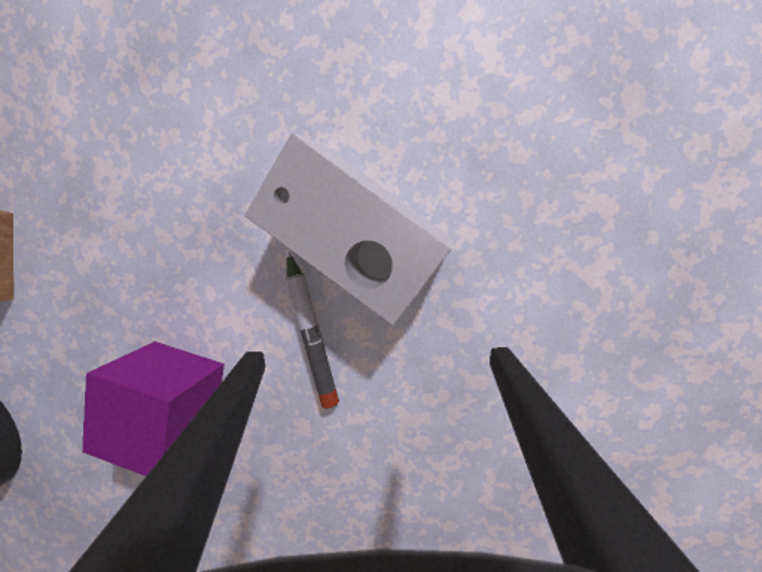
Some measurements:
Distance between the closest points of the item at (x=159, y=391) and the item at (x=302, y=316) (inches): 2.2 inches
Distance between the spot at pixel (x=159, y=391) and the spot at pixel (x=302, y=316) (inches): 3.1 inches
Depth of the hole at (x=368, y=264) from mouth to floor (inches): 0.9 inches
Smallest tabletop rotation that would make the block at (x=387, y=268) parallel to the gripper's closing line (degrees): 36°
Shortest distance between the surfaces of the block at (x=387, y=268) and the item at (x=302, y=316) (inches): 0.5 inches
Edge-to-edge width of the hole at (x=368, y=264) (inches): 0.8 inches
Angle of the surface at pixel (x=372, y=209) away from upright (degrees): 90°
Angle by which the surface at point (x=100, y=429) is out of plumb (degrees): 90°
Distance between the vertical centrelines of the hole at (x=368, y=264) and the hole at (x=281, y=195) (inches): 1.9 inches
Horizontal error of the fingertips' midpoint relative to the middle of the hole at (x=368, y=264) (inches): 0.9 inches
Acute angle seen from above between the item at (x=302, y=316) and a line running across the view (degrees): 76°
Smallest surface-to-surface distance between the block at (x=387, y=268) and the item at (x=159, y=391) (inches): 3.9 inches
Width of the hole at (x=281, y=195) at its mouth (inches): 0.3 inches
